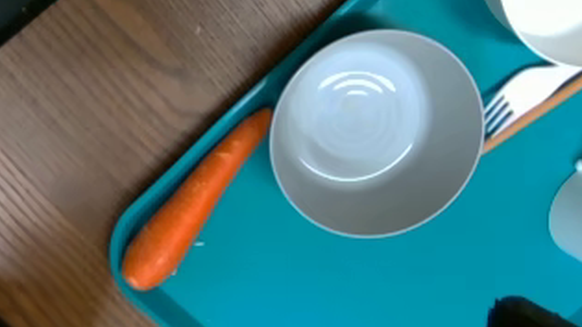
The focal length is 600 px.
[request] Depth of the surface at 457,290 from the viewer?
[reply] That's 0.446 meters.
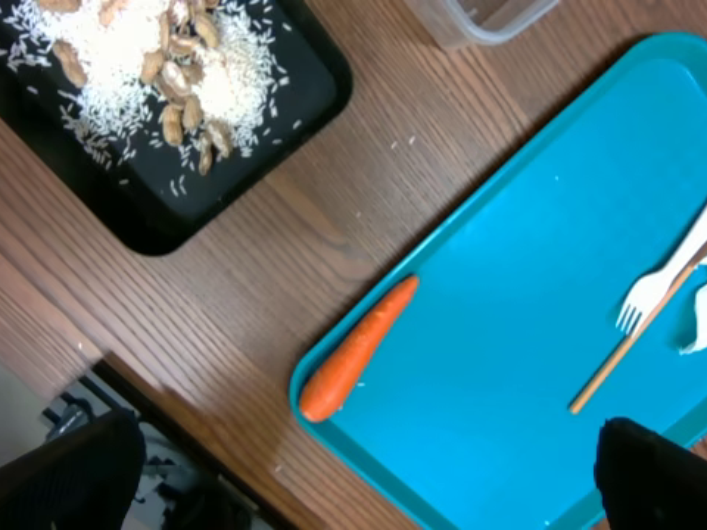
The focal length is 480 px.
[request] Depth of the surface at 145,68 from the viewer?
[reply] That's 0.315 meters.
